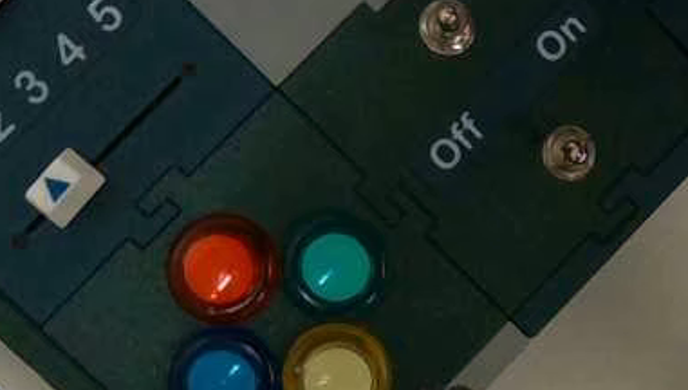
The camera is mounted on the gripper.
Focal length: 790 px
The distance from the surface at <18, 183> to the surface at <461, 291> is 13.4 cm.
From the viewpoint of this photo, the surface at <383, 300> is 23.7 cm away.
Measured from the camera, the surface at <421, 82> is 24.2 cm away.
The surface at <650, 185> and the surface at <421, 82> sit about 7.9 cm from each other.
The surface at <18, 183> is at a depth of 23.5 cm.
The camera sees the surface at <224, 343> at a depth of 23.0 cm.
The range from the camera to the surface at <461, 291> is 23.8 cm.
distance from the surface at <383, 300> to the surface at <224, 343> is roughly 4.9 cm
